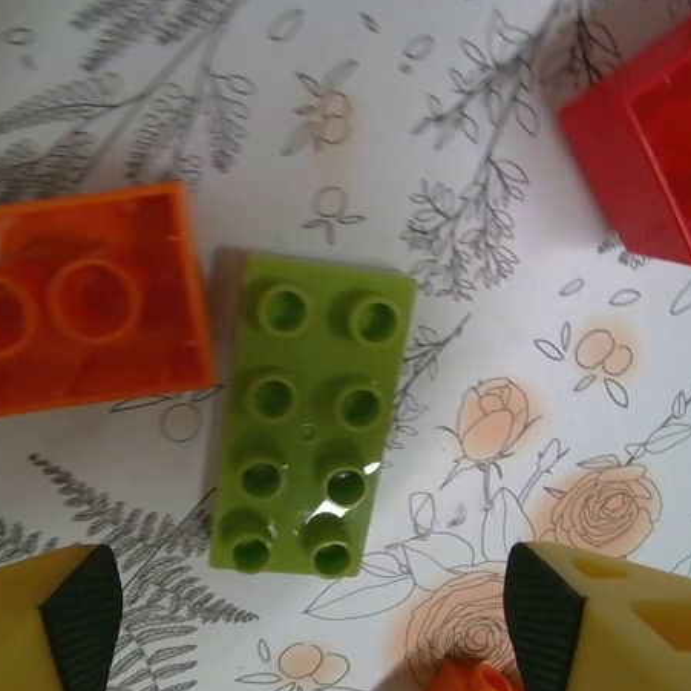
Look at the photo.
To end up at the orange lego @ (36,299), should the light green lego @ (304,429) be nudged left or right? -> left
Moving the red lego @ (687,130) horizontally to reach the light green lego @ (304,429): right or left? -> left
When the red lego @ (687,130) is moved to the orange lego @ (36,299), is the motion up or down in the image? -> down
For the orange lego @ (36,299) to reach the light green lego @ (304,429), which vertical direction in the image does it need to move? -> down
